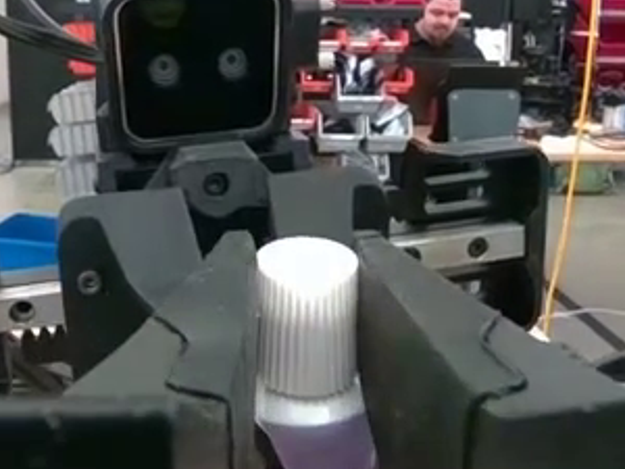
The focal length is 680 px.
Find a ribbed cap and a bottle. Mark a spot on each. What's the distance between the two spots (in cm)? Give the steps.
Ribbed cap: at (305, 265), depth ≈ 9.4 cm
Bottle: at (309, 395), depth ≈ 9.1 cm
Offset in the image plane ≈ 1.7 cm
Depth offset = 9.4 − 9.1 = 0.3 cm
Distance = √(offset in the image plane² + depth offset²) = √(1.7² + 0.3²) = 1.7 cm
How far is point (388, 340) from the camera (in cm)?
8.0
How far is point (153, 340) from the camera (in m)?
0.068
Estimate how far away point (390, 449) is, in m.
0.080
